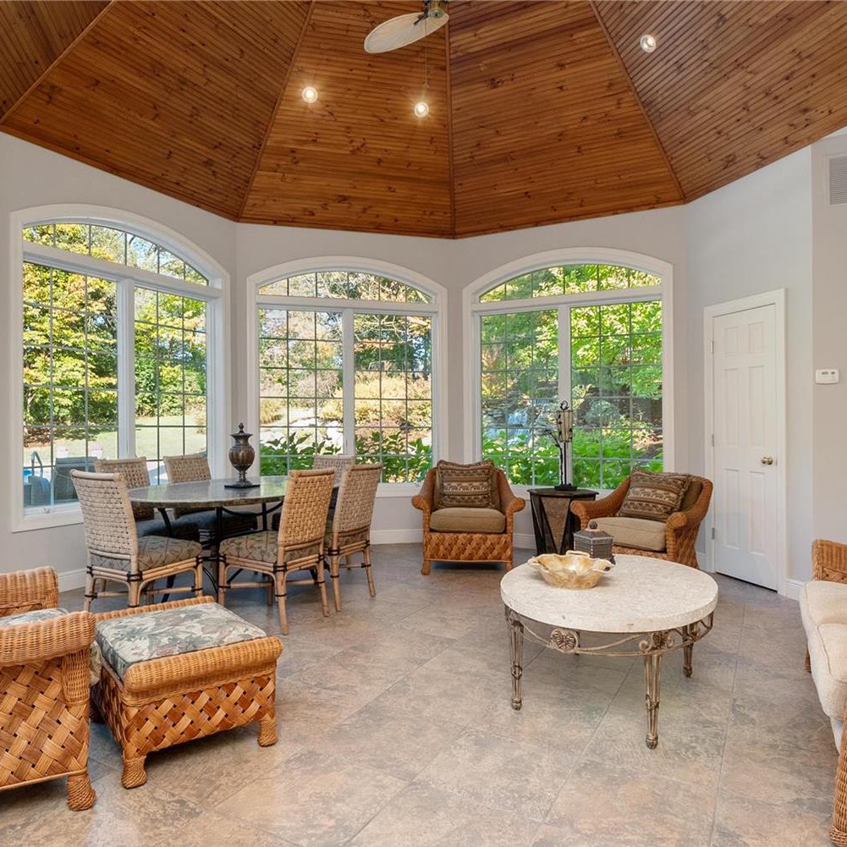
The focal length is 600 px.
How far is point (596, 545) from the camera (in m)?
2.969
